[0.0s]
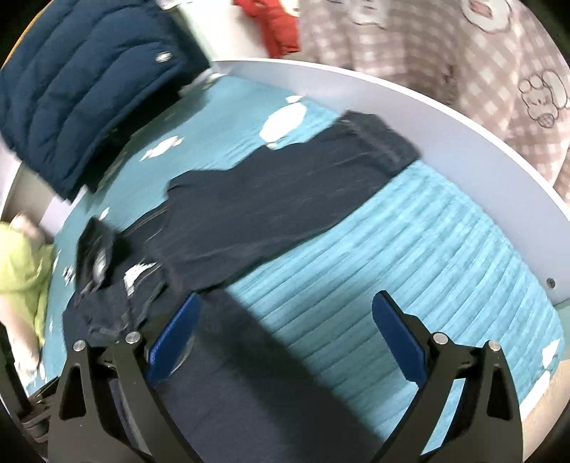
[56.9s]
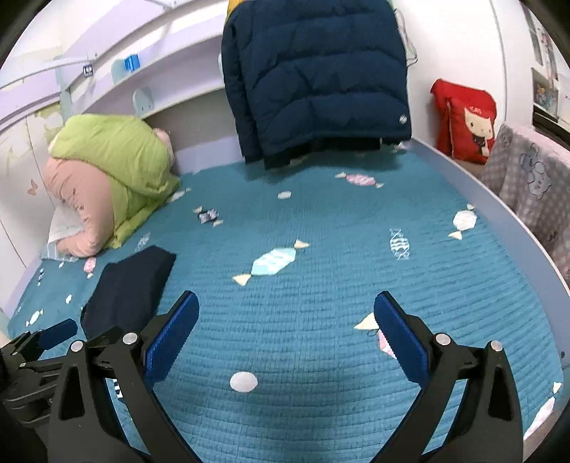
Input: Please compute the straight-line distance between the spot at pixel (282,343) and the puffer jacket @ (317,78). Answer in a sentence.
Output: That's roughly 69.4 cm.
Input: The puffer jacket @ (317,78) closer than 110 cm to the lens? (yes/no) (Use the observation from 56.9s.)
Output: yes
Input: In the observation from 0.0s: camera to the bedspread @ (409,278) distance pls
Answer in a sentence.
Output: It's about 18.1 cm away.
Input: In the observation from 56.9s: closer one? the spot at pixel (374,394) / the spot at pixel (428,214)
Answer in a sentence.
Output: That would be the spot at pixel (374,394).
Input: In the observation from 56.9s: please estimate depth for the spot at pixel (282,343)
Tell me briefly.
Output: Looks like 32.8 cm.
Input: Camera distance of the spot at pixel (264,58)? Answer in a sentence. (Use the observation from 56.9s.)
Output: I'd estimate 49.7 cm.
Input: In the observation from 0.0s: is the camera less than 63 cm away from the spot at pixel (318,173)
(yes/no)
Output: yes
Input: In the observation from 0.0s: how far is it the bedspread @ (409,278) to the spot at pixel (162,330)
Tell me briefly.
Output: ~19.8 cm
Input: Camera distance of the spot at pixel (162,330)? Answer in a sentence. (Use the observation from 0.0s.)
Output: The spot at pixel (162,330) sits about 7.3 cm away.
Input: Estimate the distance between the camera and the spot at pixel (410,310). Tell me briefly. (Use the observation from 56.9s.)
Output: 32.3 cm, roughly.
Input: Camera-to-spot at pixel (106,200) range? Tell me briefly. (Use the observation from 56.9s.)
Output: Around 57.5 cm.
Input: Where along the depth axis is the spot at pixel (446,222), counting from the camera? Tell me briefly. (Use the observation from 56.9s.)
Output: Roughly 46.6 cm from the viewpoint.
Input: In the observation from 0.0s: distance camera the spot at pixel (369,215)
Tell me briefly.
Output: Looks like 22.4 cm.
